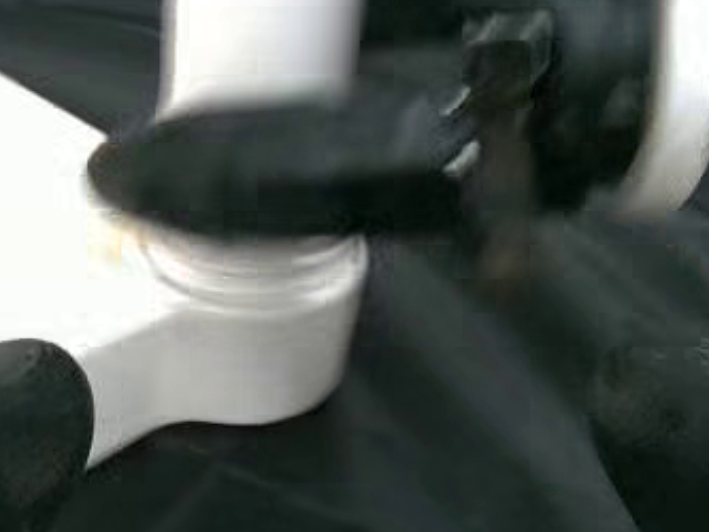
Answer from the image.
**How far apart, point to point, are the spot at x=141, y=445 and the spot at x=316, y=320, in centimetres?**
Around 5 cm.

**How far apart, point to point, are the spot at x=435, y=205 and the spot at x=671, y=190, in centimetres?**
Around 4 cm.

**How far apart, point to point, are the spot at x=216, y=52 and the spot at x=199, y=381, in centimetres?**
Around 7 cm.

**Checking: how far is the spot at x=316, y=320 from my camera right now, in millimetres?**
Around 193 mm.

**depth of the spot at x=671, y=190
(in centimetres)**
Around 16 cm.

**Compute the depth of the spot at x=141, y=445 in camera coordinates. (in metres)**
Around 0.20 m.

